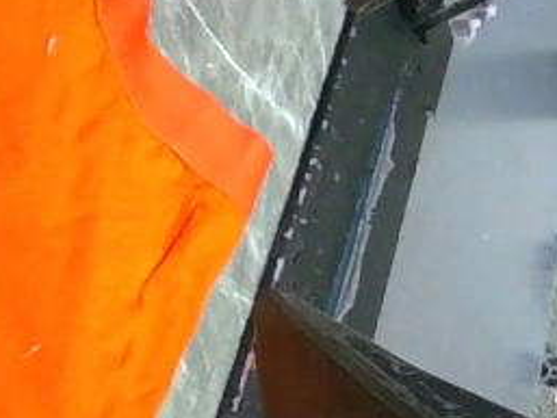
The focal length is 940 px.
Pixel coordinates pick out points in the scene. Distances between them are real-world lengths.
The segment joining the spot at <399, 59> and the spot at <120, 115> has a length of 29.7cm.
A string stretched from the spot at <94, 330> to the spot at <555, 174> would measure 72.7cm.
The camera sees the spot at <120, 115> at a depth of 30.5cm.
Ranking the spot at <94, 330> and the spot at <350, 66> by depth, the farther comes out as the spot at <350, 66>.
